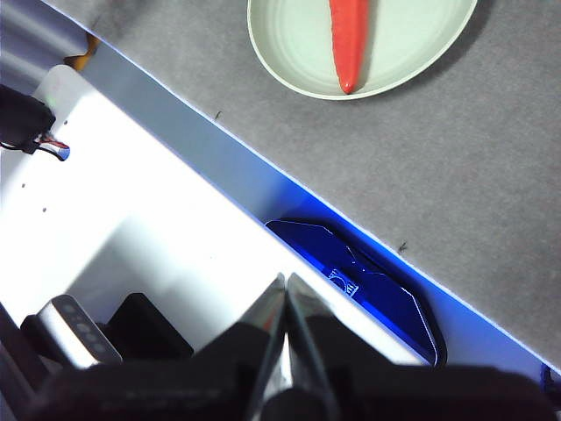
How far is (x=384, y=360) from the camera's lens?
3.18 inches

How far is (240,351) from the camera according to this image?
0.272 feet

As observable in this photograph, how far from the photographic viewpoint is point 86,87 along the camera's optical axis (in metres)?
0.47

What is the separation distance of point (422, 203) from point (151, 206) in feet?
0.86

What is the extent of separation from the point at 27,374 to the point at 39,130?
30.8cm

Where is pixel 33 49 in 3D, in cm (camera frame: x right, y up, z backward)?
(-90.6, 57.0, -141.1)

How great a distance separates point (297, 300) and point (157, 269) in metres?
0.31

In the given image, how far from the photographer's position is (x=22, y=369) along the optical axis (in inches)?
10.35

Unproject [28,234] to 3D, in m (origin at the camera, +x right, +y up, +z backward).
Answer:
(-0.304, -0.030, -0.466)

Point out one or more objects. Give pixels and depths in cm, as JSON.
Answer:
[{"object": "blue-lit fitting", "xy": [358, 281], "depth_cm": 92.1}, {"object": "carrot", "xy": [350, 39], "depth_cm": 33.0}, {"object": "table", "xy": [394, 158], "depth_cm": 32.7}, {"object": "white ledge", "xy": [131, 219], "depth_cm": 41.1}, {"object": "green plate", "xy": [298, 49], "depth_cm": 36.7}]

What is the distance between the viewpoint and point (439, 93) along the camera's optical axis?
1.057 ft

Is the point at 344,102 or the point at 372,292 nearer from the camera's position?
the point at 344,102

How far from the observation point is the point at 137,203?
0.41 meters

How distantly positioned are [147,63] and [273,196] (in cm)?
77.0

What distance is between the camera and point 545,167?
28.7 centimetres

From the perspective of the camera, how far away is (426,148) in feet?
1.05

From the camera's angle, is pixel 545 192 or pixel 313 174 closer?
pixel 545 192

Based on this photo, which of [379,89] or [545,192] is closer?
[545,192]
